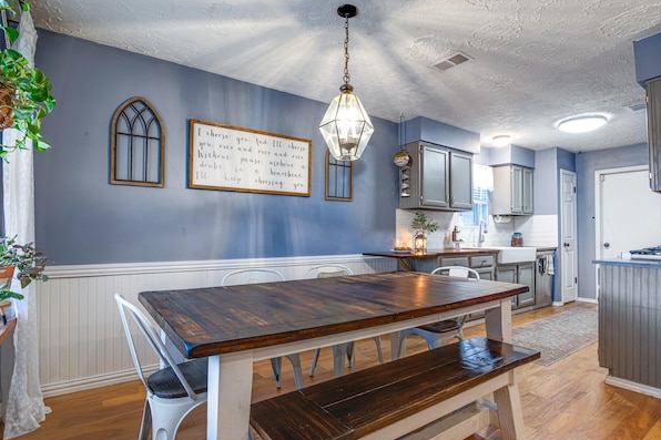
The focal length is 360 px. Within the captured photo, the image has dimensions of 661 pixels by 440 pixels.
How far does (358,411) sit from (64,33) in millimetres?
3001

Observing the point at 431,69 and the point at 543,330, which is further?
the point at 543,330

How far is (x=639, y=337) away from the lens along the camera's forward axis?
2.54m

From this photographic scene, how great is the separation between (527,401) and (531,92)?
9.06 ft

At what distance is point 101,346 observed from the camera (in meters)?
2.58

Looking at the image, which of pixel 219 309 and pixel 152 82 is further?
pixel 152 82

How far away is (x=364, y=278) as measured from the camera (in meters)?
2.50

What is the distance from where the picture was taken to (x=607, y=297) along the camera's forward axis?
2.71 metres

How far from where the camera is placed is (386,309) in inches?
60.3

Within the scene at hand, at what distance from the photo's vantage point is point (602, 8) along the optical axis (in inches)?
87.0

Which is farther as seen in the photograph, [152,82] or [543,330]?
[543,330]

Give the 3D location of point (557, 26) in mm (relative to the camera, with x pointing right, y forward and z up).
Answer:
(1496, 2401, 1280)

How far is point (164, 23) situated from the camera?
7.87ft

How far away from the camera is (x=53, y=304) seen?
7.97 feet

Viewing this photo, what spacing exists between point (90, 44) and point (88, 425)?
2.50 m

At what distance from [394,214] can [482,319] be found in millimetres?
1653

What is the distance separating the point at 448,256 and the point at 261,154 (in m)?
2.28

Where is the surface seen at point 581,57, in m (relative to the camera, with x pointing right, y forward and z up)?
(1.95, 2.83, 1.27)

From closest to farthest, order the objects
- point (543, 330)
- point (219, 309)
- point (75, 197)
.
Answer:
point (219, 309), point (75, 197), point (543, 330)

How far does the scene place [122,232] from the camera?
8.78ft

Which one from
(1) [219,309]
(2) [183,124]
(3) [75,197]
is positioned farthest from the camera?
(2) [183,124]

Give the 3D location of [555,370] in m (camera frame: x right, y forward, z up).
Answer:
(1.79, 2.89, -1.20)

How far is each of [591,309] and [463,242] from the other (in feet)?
6.55
